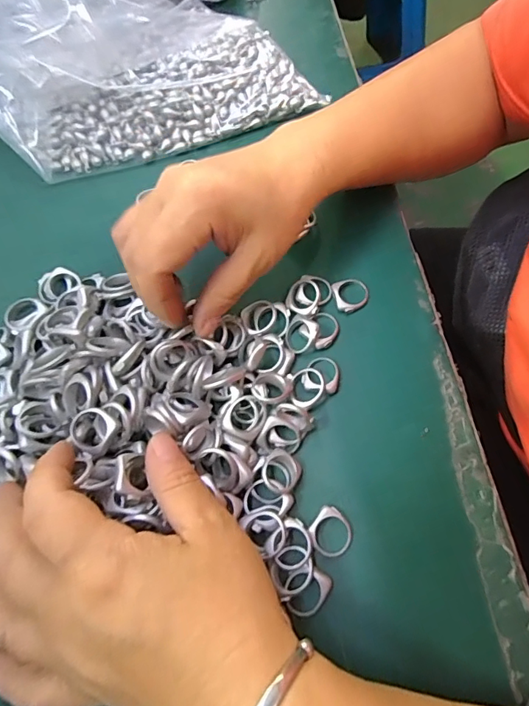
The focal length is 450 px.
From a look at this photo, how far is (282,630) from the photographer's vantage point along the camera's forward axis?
0.186 m

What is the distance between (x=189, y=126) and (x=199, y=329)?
18.3 cm

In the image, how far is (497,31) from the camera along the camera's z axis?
23.3 centimetres

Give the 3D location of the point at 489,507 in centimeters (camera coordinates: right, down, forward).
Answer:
(11.8, 7.8, 22.6)

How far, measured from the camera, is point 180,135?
340 mm

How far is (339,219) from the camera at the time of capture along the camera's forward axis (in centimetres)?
30.0

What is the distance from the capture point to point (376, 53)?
121.4 cm

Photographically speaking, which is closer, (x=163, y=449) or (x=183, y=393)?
(x=163, y=449)

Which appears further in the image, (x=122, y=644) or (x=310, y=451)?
(x=310, y=451)

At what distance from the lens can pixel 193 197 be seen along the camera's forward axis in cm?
21.0

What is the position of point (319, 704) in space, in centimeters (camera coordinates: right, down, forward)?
(2.2, 11.7, 17.0)

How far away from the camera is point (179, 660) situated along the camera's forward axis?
178mm

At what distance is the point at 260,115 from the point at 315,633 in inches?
12.99

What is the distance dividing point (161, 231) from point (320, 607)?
19.1 cm

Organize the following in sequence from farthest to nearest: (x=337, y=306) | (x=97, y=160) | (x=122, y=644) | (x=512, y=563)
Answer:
(x=97, y=160), (x=337, y=306), (x=512, y=563), (x=122, y=644)

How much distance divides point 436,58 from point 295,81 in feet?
0.386

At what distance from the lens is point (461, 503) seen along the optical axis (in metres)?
0.228

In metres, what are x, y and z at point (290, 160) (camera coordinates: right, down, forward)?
(0.015, -0.105, 0.230)

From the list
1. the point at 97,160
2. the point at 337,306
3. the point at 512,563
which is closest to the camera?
the point at 512,563

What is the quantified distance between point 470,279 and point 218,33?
287 mm

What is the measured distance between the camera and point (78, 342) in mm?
269

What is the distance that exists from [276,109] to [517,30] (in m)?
0.177
